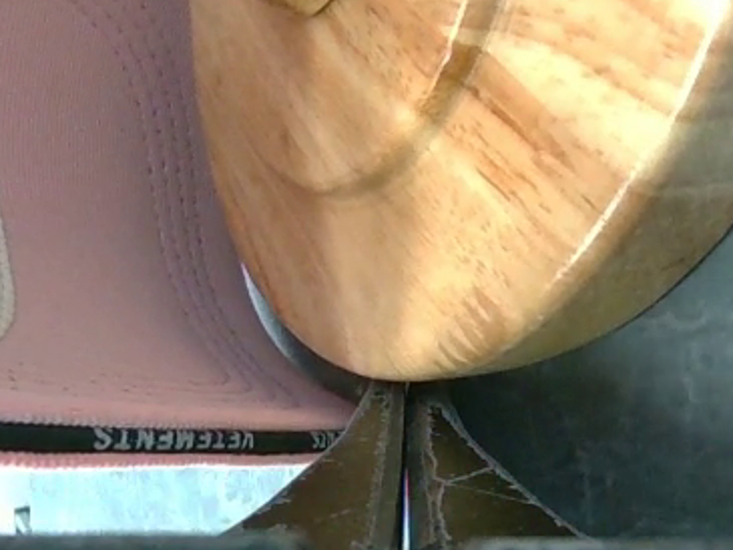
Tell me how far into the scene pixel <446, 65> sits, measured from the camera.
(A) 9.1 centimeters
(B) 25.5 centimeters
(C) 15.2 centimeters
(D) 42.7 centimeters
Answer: (A) 9.1 centimeters
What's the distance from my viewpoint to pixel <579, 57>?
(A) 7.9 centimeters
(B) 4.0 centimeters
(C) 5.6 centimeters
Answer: (A) 7.9 centimeters
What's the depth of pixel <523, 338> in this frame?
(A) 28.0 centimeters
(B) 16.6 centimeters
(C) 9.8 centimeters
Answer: (C) 9.8 centimeters
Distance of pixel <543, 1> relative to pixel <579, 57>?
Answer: 0.7 centimeters.
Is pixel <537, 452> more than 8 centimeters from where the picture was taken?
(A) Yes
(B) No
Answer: (A) Yes
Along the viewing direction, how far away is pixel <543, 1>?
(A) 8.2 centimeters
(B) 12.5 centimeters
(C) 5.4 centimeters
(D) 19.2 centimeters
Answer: (A) 8.2 centimeters
